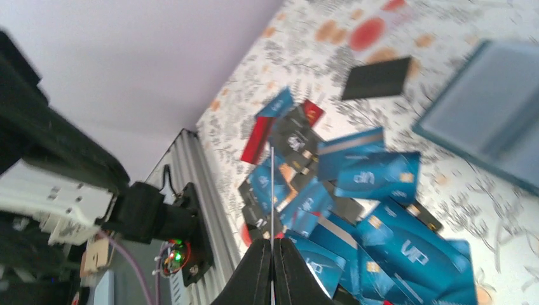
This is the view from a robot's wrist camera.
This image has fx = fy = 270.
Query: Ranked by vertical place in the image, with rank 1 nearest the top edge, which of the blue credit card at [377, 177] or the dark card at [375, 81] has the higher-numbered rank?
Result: the blue credit card
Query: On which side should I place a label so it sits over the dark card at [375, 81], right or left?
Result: right
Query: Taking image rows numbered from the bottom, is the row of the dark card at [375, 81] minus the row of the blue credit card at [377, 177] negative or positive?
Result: positive
